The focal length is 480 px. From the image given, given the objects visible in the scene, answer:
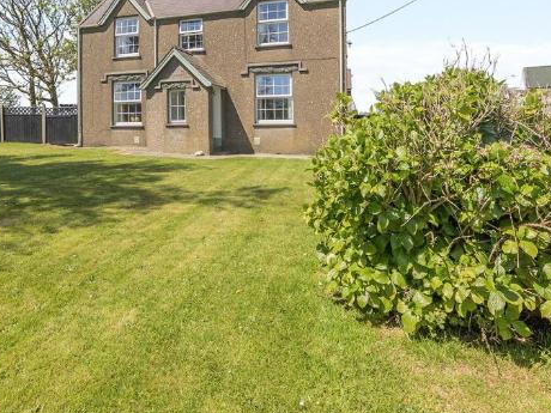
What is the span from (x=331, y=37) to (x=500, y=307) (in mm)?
19327

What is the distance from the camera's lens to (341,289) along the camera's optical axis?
5457 mm

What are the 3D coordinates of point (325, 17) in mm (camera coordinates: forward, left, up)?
(21594, -2249, 8961)

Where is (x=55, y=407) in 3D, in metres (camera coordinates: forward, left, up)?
(3.96, 1.76, -1.53)

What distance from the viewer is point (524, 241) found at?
4.44 metres

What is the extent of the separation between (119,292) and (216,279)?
1.27 metres

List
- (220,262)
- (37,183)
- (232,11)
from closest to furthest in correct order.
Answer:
1. (220,262)
2. (37,183)
3. (232,11)

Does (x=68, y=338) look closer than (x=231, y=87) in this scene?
Yes

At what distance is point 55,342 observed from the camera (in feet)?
15.8

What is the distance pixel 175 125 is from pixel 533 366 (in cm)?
2002

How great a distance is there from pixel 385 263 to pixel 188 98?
1880cm

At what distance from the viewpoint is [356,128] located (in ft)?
17.3

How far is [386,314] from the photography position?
209 inches

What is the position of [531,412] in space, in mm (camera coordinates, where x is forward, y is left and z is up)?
(4396, -1902, -1487)

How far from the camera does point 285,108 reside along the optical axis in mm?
23091

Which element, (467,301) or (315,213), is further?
(315,213)

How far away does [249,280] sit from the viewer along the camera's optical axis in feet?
21.6

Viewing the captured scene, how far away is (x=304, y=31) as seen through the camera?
22.0 meters

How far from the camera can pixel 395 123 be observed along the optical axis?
4983 mm

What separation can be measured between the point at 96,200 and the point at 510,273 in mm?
8618

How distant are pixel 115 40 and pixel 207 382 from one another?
2442cm

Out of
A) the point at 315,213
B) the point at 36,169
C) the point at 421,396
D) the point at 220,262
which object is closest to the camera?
the point at 421,396

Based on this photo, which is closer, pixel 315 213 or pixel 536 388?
pixel 536 388
